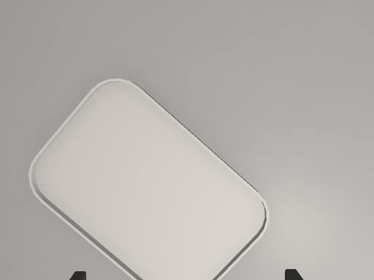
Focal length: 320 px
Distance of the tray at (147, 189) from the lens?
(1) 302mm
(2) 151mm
(1) 302mm
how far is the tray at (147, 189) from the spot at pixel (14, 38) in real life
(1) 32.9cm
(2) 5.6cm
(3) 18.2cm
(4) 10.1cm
(3) 18.2cm
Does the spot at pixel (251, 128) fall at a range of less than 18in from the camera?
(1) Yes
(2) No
(1) Yes
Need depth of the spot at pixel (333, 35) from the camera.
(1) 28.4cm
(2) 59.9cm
(1) 28.4cm
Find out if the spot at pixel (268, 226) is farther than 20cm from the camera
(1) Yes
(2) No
(1) Yes
